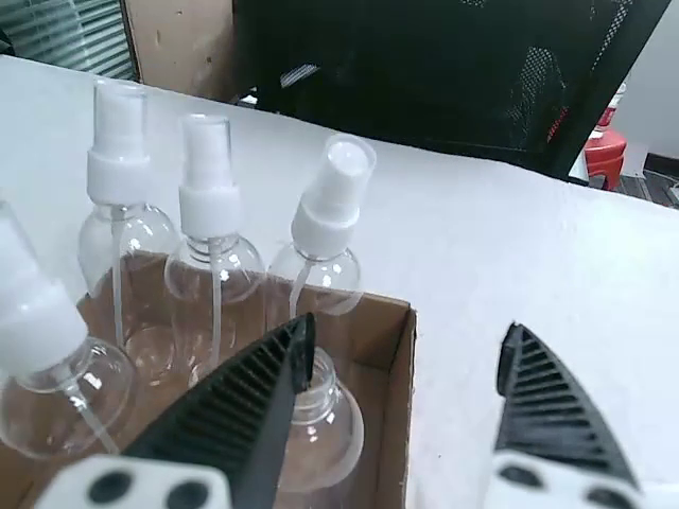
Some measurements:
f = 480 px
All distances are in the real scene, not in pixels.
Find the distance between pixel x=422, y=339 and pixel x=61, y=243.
0.252 meters
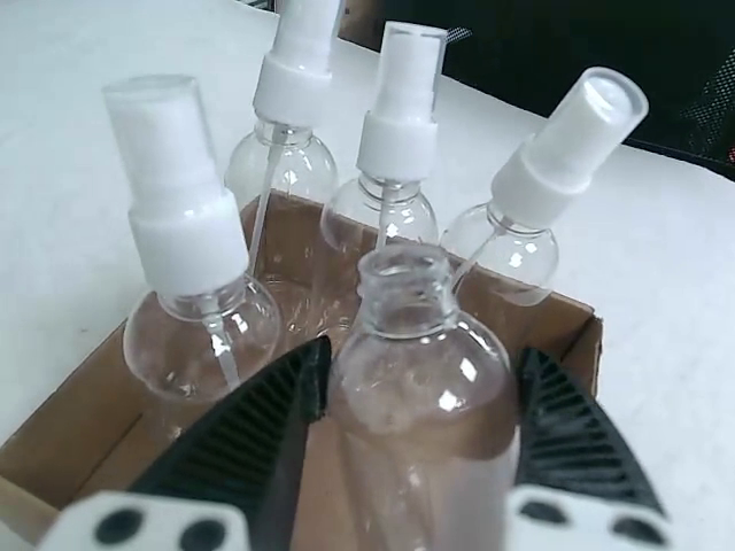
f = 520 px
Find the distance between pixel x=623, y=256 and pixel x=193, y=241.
0.288 meters
